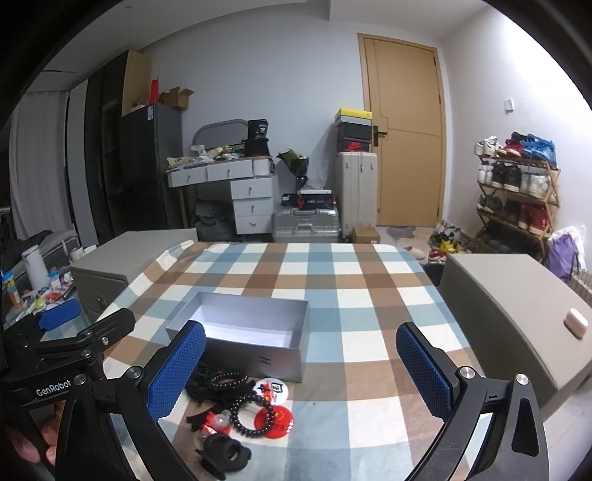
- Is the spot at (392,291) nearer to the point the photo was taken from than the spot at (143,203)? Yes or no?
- Yes.
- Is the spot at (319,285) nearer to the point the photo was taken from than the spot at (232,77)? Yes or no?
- Yes.
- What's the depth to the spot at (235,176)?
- ~1.67 meters.
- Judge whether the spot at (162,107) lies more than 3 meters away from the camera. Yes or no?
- No.
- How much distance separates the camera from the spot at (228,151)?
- ~1.73 meters.
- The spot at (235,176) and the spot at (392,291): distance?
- ~1.59 meters.
